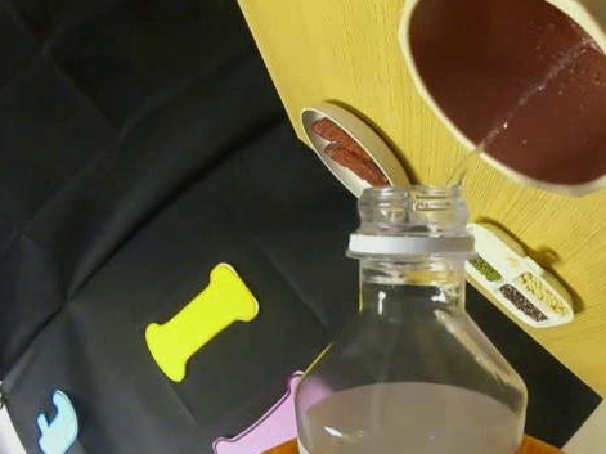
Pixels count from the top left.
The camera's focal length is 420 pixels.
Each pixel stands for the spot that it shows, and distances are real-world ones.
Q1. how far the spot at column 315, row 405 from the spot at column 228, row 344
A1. 79.5 centimetres

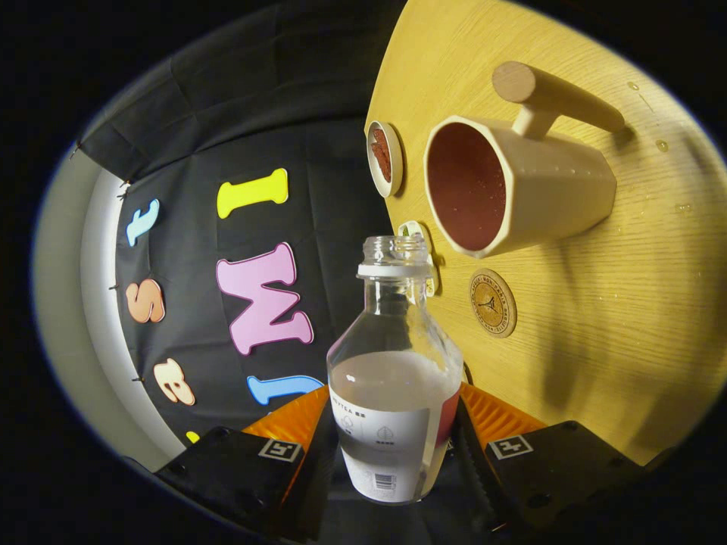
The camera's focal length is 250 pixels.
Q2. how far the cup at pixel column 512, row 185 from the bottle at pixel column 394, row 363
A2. 10.2 centimetres

